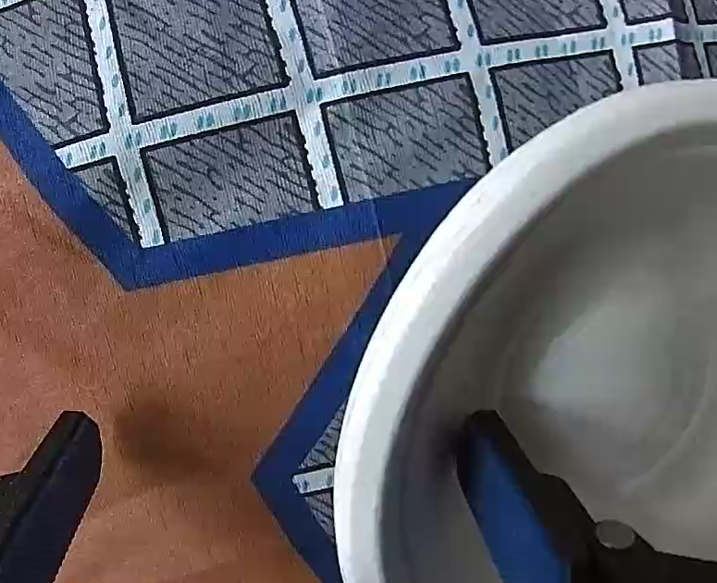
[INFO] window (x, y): Can't see any window.
[INFO] true distance the point at (x=107, y=316) to the grey checked cloth at (x=198, y=9): 20 centimetres.
